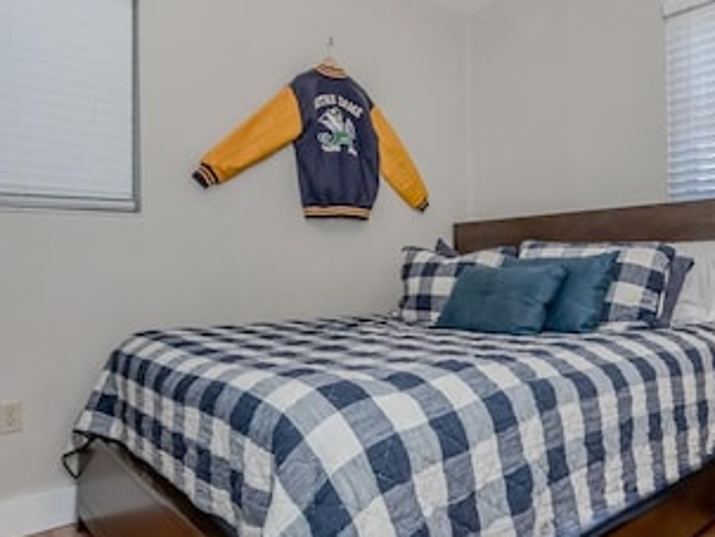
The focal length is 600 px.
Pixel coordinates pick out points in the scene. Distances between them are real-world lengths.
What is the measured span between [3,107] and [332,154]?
136 cm

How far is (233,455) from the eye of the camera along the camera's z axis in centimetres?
119

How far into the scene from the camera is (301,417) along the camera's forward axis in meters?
1.06

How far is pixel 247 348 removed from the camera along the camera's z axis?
1762 millimetres

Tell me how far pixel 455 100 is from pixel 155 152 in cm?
189

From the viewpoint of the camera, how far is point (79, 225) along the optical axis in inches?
92.2

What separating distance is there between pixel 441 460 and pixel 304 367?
0.43 meters

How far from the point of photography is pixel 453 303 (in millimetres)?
2295

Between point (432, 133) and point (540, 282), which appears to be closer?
point (540, 282)

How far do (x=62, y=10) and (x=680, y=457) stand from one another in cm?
261

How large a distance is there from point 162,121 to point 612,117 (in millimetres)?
2089

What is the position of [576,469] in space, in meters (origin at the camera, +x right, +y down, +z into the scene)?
(0.51, 0.47, 1.36)

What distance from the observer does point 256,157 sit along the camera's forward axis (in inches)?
107

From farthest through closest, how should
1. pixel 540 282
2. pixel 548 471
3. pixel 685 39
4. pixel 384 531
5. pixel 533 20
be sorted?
pixel 533 20 > pixel 685 39 > pixel 540 282 > pixel 548 471 > pixel 384 531

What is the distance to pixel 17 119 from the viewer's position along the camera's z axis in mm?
2244

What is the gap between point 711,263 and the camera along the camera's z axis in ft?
7.34

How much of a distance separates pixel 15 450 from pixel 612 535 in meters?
1.98

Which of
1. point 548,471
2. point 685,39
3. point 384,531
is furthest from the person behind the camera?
point 685,39

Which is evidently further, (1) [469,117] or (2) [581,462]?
(1) [469,117]

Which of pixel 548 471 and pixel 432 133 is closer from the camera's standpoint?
pixel 548 471

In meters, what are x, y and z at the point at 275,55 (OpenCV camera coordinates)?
(-0.37, -0.99, 2.86)

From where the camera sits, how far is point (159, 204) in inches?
99.3

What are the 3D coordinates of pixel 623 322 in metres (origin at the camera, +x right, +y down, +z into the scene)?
(0.97, 0.20, 2.12)
